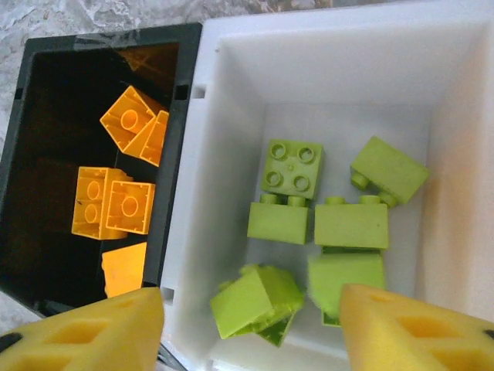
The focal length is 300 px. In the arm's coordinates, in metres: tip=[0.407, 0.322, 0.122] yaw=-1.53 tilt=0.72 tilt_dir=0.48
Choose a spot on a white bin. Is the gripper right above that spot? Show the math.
White bin: at (402, 73)
Where the gripper would land: (306, 272)
Offset right in the image ≈ 0.058 m
Offset up in the image ≈ 0.093 m
Image right, in the arm's axes = (cos(yaw), sin(yaw)) = (cos(-1.53), sin(-1.53)) = (0.041, -0.999)
Image up, in the arm's axes = (-sin(yaw), cos(yaw)) = (0.999, 0.041)
Move = offset right × image right + offset up × image up = 0.058 × (0.041, -0.999) + 0.093 × (0.999, 0.041) = (0.095, -0.054) m
Target = tip + move = (0.407, 0.322) + (0.095, -0.054) = (0.502, 0.268) m
Distance to move = √(0.095² + (-0.054)²) = 0.109 m
Lined up (within 0.02 m)? 0.109 ≥ 0.02, so no
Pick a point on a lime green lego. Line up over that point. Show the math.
Lime green lego: at (381, 165)
Where the gripper would land: (306, 272)
Offset right in the image ≈ 0.045 m
Offset up in the image ≈ 0.053 m
Image right, in the arm's axes = (cos(yaw), sin(yaw)) = (cos(-1.53), sin(-1.53)) = (0.041, -0.999)
Image up, in the arm's axes = (-sin(yaw), cos(yaw)) = (0.999, 0.041)
Move = offset right × image right + offset up × image up = 0.045 × (0.041, -0.999) + 0.053 × (0.999, 0.041) = (0.055, -0.043) m
Target = tip + move = (0.407, 0.322) + (0.055, -0.043) = (0.462, 0.279) m
Distance to move = √(0.055² + (-0.043)²) = 0.070 m
Lined up already (within 0.02 m)? 0.070 ≥ 0.02, so no
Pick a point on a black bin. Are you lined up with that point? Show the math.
Black bin: at (72, 76)
Where the gripper would land: (306, 272)
Offset right in the image ≈ -0.129 m
Offset up in the image ≈ 0.123 m
Image right, in the arm's axes = (cos(yaw), sin(yaw)) = (cos(-1.53), sin(-1.53)) = (0.041, -0.999)
Image up, in the arm's axes = (-sin(yaw), cos(yaw)) = (0.999, 0.041)
Move = offset right × image right + offset up × image up = -0.129 × (0.041, -0.999) + 0.123 × (0.999, 0.041) = (0.118, 0.134) m
Target = tip + move = (0.407, 0.322) + (0.118, 0.134) = (0.525, 0.456) m
Distance to move = √(0.118² + 0.134²) = 0.179 m
Lined up (within 0.02 m)? 0.179 ≥ 0.02, so no
